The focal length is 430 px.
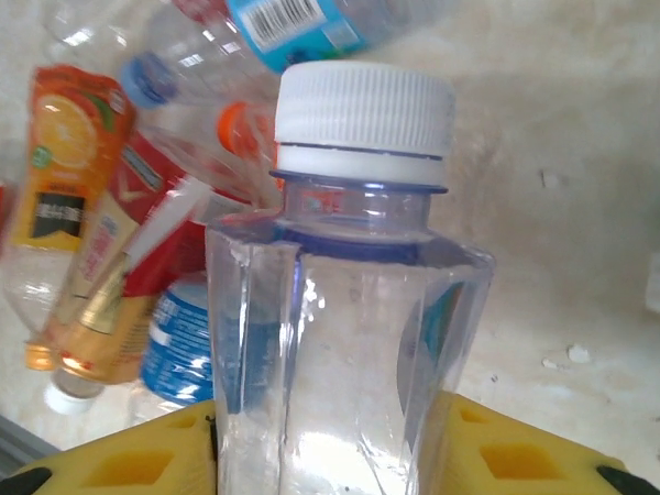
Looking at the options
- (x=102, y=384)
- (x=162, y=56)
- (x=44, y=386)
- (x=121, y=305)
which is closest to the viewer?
(x=121, y=305)

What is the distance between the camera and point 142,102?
0.279 metres

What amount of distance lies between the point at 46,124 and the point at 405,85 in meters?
0.292

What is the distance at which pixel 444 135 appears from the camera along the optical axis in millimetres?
72

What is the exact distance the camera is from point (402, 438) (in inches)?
2.62

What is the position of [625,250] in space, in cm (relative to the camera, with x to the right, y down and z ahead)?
(11.5, 0.1, 16.9)

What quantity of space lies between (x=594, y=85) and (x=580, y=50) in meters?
0.017

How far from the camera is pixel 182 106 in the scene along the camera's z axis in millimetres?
306

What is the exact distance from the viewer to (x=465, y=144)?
20.5 cm

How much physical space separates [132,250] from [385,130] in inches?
7.23

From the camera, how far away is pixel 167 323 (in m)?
0.196

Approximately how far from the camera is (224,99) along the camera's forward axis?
0.935 feet

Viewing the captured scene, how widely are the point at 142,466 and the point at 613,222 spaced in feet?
0.598

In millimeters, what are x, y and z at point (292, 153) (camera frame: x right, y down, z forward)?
(-7, -16, 74)

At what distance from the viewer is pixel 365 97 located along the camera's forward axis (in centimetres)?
6.8

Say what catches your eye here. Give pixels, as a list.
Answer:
- clear white-capped bottle (343, 319)

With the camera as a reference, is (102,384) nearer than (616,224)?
No

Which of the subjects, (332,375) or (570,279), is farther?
(570,279)
